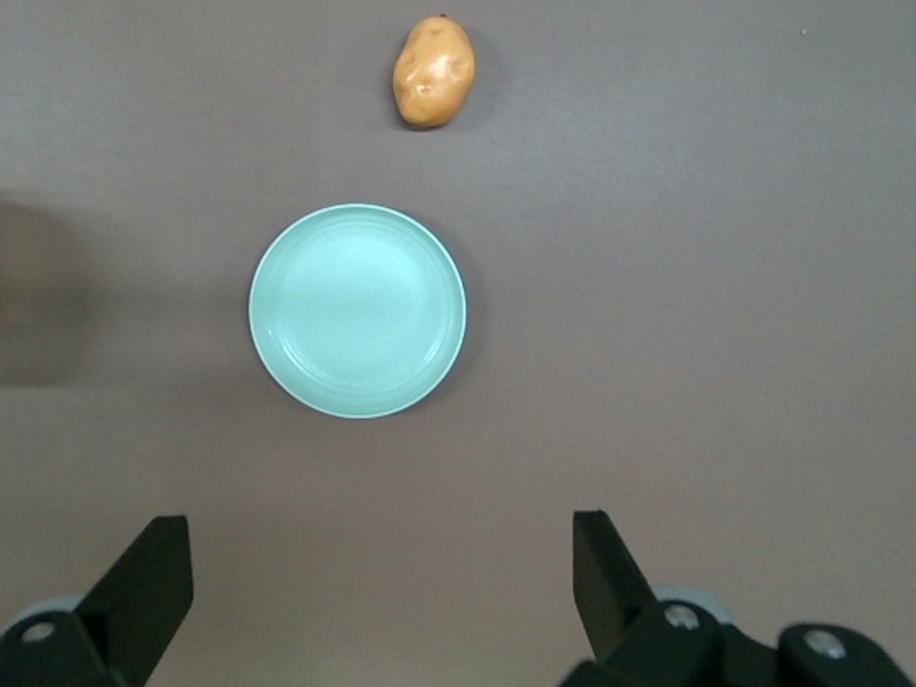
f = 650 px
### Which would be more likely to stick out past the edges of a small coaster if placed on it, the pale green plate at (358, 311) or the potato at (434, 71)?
the pale green plate

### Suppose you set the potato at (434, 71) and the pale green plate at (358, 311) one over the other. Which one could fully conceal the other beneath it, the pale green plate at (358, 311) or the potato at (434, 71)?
the pale green plate

